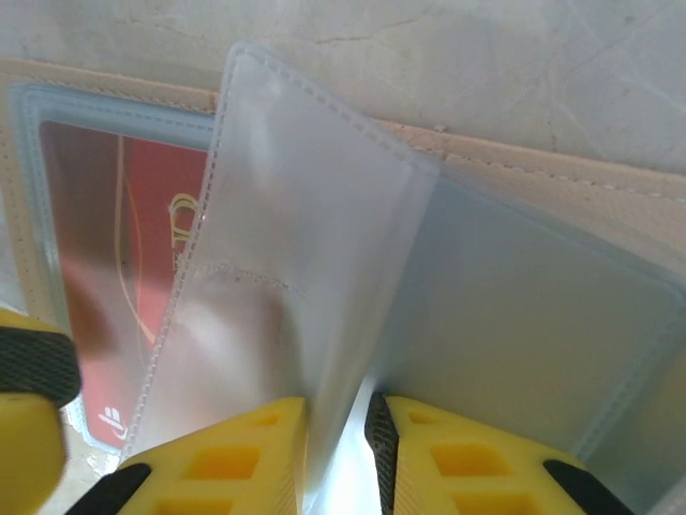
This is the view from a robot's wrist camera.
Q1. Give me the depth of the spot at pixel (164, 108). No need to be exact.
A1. 8 cm

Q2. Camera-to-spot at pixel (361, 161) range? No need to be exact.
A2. 7 cm

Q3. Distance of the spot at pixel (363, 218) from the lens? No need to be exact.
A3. 7 cm

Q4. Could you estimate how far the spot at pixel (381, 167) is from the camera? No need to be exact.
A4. 7 cm

